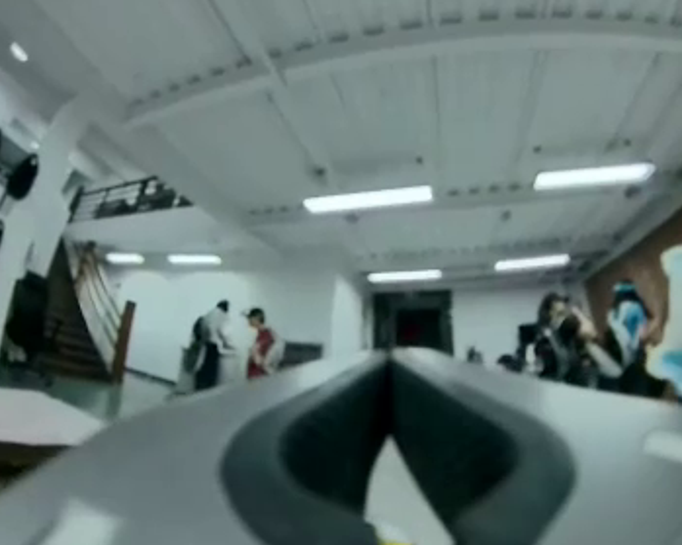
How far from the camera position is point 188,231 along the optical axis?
4846 millimetres

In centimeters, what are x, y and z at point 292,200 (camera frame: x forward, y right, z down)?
(354.8, -61.4, -87.3)

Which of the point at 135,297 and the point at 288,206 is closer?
the point at 288,206

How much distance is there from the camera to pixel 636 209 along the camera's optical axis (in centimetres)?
305.9

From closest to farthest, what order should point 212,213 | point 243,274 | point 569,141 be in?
point 569,141 → point 212,213 → point 243,274

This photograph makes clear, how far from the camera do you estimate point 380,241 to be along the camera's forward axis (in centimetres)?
458.8

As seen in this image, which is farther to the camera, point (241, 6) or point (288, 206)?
point (288, 206)

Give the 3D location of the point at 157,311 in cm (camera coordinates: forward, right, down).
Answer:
(519.2, -336.6, 81.8)

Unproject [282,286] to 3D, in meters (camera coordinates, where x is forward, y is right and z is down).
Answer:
(4.778, -0.933, 0.229)

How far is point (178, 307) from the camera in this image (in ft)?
16.78

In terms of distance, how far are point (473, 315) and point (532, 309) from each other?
1282 millimetres

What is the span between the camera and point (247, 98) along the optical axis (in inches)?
79.82

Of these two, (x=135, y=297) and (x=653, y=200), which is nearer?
(x=653, y=200)

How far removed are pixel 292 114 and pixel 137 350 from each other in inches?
206.45

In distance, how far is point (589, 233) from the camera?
12.594 ft

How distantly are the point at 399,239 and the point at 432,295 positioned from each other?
2.38 m

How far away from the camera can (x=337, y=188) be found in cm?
297.1

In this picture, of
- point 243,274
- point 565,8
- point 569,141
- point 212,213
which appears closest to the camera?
point 565,8

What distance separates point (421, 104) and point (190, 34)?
1.75 m

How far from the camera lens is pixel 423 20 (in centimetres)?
128.3

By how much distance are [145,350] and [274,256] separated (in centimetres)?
299.0

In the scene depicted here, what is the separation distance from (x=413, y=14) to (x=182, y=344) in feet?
18.14

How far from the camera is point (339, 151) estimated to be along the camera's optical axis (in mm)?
2575
